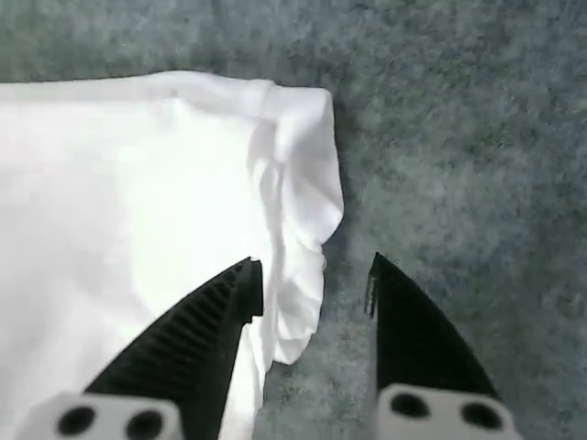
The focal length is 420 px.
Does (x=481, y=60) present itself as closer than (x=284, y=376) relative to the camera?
Yes

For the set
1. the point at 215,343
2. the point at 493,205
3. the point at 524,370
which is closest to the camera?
the point at 215,343

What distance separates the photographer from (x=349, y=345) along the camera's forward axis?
197 mm

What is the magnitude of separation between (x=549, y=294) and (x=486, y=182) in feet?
0.205

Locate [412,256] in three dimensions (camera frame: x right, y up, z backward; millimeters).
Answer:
(52, -18, -173)

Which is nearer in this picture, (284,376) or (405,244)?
(405,244)

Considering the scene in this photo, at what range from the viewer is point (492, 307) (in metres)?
0.182

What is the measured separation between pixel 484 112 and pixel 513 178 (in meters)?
0.029

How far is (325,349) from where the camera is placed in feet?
0.652

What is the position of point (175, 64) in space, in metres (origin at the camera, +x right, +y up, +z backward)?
(-0.039, 0.052, -0.145)

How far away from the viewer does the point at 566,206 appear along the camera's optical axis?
0.524ft

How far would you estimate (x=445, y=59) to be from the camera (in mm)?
139

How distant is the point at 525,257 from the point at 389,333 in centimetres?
10.5

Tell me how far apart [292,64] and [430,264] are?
0.098m

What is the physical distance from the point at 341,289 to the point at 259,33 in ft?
0.354

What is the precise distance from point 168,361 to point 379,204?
0.103 meters

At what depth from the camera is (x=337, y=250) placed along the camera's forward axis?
6.85 inches

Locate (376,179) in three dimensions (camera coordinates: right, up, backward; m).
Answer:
(0.034, 0.013, -0.159)

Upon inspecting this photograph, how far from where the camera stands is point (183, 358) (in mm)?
90

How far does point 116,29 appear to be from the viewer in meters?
0.141

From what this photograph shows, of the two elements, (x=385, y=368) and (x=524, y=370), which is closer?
(x=385, y=368)

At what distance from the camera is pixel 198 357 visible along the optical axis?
0.296 feet

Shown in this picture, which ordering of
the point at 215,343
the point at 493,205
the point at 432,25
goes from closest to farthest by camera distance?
the point at 215,343 < the point at 432,25 < the point at 493,205
